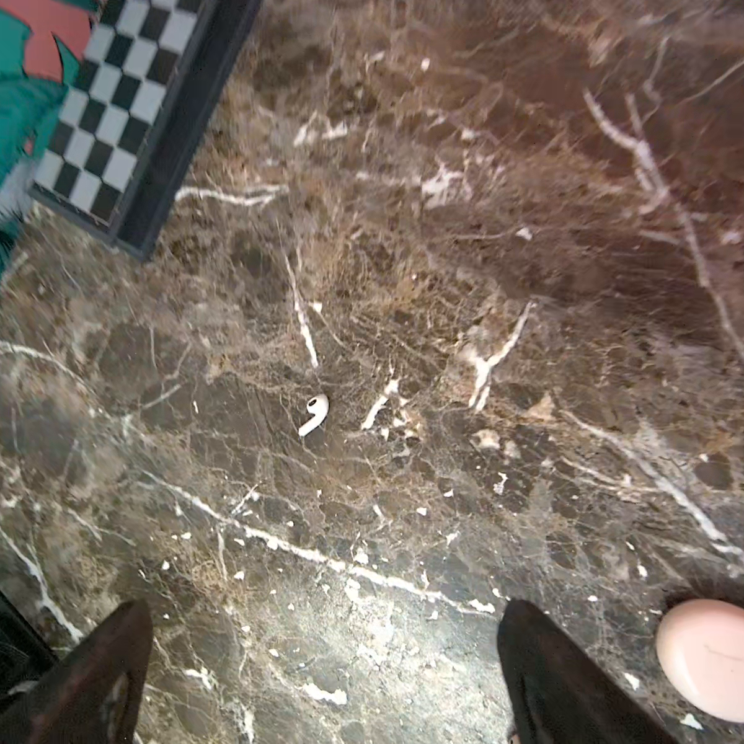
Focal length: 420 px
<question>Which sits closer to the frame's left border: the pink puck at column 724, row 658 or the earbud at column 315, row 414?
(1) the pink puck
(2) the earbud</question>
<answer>2</answer>
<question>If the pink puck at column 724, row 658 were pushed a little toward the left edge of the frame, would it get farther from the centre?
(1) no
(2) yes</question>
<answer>1</answer>
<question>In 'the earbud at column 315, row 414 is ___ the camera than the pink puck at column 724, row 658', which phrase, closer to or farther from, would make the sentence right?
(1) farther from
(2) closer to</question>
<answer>1</answer>
